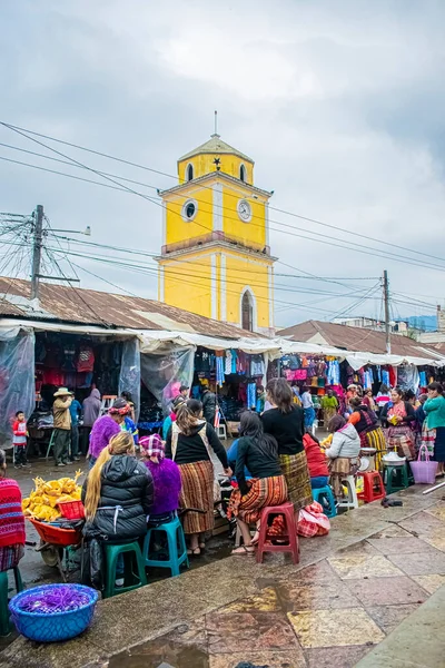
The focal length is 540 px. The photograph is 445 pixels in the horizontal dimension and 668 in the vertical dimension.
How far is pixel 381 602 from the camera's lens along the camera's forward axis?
4.05 metres

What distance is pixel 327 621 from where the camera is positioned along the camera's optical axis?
3725mm

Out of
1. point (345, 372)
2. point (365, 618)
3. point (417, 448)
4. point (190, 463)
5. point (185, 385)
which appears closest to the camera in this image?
point (365, 618)

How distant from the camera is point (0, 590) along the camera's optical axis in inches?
150

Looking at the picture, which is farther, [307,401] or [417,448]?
[307,401]

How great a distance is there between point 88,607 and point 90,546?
0.93 m

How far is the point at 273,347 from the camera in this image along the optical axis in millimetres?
15445

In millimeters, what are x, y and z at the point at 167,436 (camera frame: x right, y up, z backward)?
(-585, -1093, -5727)

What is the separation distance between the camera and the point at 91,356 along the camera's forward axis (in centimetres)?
1296

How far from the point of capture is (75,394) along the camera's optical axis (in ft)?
44.9

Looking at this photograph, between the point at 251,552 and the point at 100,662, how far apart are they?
2086 mm

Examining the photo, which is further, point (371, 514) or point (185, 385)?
point (185, 385)

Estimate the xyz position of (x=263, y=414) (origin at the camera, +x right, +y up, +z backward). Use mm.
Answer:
(386, -767, -5125)

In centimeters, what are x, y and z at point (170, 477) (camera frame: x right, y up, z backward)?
(-48, -132, -496)

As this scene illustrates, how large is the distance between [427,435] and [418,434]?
1.61ft

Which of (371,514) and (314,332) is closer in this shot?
(371,514)

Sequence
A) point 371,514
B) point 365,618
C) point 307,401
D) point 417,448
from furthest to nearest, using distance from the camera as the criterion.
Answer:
point 307,401, point 417,448, point 371,514, point 365,618

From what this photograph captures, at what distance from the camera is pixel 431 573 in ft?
15.2

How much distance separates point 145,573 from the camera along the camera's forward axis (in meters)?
4.68

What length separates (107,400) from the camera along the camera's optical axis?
42.8 feet

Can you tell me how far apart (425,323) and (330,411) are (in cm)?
4169

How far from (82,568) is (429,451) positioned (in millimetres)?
6172

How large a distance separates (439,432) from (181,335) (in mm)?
6552
